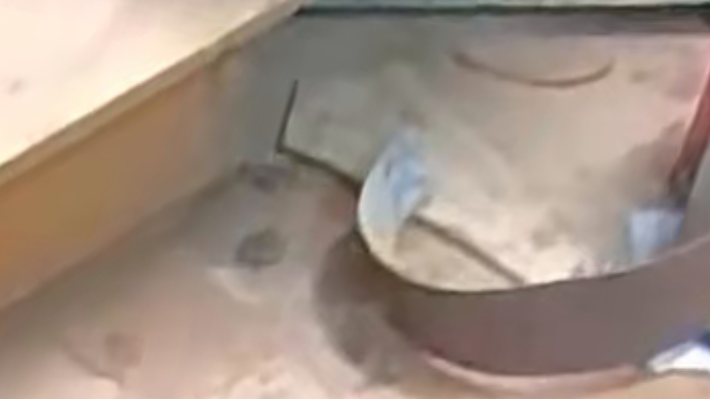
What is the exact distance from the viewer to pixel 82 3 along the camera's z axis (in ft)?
1.713

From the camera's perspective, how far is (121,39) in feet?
1.676

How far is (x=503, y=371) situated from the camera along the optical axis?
1.995 ft

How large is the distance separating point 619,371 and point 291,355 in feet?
0.406

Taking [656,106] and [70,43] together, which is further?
[656,106]

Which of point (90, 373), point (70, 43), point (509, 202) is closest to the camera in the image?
point (70, 43)

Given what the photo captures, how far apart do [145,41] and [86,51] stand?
0.76 inches

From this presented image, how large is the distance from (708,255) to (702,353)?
0.041 meters

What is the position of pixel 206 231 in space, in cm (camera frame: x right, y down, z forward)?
(-5.9, 1.3, 63.5)

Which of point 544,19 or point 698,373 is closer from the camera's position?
point 698,373

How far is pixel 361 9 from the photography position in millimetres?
702

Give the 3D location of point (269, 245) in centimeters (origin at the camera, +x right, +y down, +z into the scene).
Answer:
(-3.4, 1.8, 63.9)

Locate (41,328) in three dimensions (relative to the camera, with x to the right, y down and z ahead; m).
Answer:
(-0.119, 0.049, 0.605)

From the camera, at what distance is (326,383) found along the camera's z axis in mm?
606

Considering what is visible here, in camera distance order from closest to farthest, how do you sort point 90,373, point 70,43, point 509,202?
point 70,43
point 90,373
point 509,202

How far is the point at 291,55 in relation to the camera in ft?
2.232

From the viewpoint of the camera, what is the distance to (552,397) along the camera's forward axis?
0.607 meters

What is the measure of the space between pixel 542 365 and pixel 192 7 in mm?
199

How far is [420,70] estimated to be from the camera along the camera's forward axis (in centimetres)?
70.4

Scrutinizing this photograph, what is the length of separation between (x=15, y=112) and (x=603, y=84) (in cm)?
30.0

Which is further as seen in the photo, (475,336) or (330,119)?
(330,119)

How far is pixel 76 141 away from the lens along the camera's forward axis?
0.516 metres
